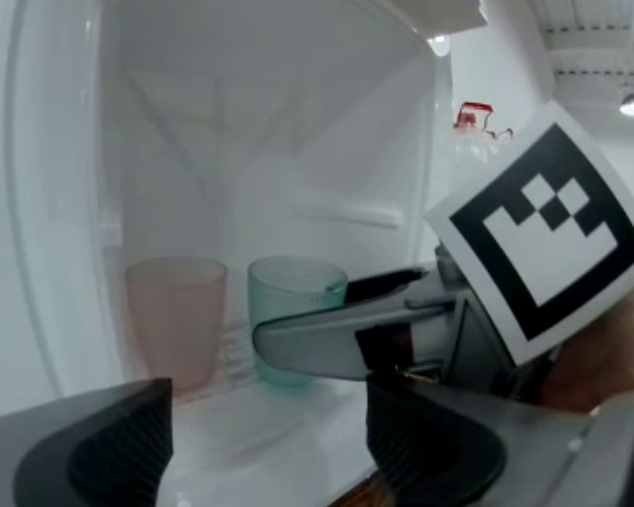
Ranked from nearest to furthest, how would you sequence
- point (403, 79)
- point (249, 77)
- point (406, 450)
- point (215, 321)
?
1. point (406, 450)
2. point (215, 321)
3. point (403, 79)
4. point (249, 77)

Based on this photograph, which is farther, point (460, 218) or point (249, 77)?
point (249, 77)

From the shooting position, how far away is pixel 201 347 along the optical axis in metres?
0.177

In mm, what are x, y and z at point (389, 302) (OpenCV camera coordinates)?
(33, 22, 122)

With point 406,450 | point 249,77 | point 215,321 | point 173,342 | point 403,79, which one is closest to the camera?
point 406,450

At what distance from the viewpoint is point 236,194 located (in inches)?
10.83

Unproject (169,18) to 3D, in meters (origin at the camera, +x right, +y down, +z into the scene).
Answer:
(-0.116, -0.217, 0.162)

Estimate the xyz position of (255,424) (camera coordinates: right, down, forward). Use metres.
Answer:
(-0.041, 0.134, 0.179)

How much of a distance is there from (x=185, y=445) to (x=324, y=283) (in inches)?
6.50

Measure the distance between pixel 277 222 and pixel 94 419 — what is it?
0.284 meters

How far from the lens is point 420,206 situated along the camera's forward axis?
0.232 metres

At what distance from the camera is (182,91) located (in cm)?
20.8

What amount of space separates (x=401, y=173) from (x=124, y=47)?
274 mm

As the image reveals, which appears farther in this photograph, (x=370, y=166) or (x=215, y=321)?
(x=370, y=166)

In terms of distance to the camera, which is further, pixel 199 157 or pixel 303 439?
pixel 199 157

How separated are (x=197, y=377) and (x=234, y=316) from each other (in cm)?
12.5

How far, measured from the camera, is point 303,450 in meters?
0.177

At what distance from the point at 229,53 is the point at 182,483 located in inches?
14.54

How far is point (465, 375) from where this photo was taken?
0.098 metres

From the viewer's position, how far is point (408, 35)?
0.573 feet

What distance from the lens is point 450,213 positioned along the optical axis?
98mm

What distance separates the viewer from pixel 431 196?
0.747 feet

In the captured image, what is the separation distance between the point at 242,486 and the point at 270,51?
384mm
